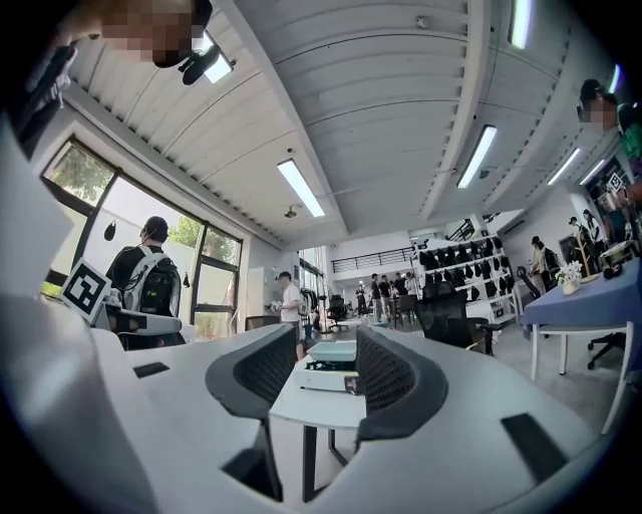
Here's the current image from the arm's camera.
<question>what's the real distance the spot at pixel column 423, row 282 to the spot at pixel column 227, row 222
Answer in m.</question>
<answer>4.00 m.</answer>
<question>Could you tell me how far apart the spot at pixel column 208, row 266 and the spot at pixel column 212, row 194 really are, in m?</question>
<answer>1.35 m.</answer>
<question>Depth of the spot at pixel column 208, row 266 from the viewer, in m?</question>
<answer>2.52 m.</answer>
